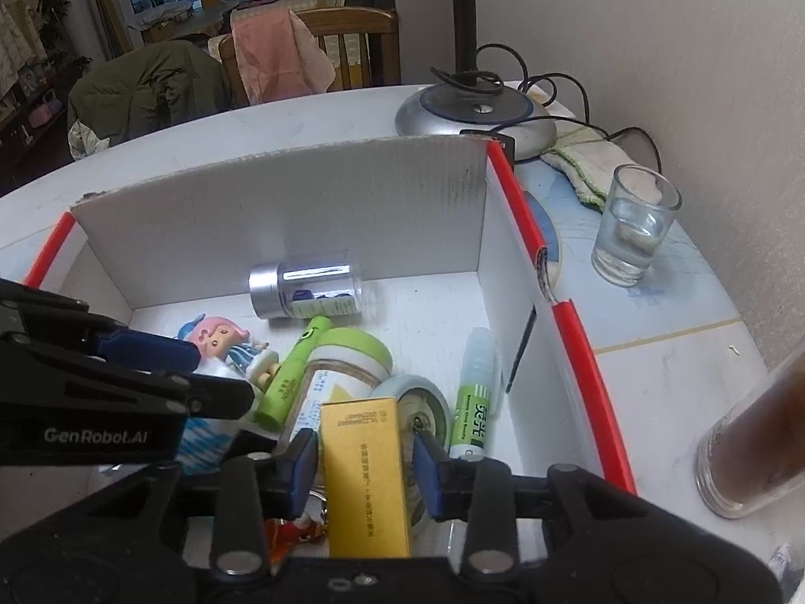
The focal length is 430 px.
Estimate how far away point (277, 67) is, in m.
0.89
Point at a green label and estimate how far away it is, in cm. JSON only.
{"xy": [476, 390], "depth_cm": 22.8}
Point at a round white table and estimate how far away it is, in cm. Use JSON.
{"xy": [290, 121], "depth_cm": 47.3}
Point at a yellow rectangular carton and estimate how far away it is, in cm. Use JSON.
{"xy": [365, 476], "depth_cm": 13.8}
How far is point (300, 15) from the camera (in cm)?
82.8
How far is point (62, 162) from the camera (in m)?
2.46
